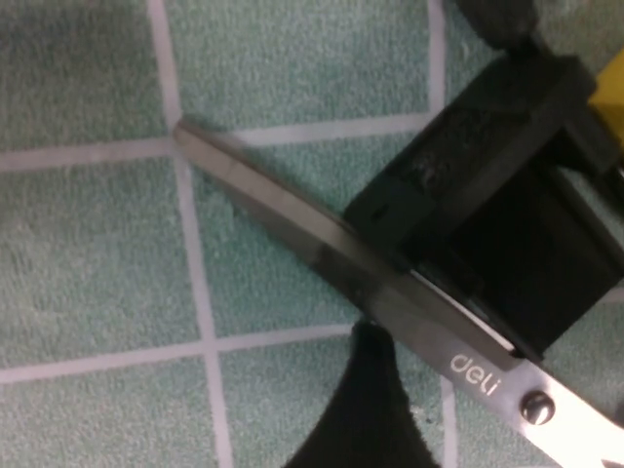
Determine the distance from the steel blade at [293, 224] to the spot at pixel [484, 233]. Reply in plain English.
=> The 3D distance between the steel blade at [293, 224] and the spot at pixel [484, 233] comes to 1.4 in.
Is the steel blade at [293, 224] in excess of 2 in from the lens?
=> yes
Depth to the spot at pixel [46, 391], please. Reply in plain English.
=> The estimated depth of the spot at pixel [46, 391] from the camera is 4.6 in.
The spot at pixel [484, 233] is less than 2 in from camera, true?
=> no
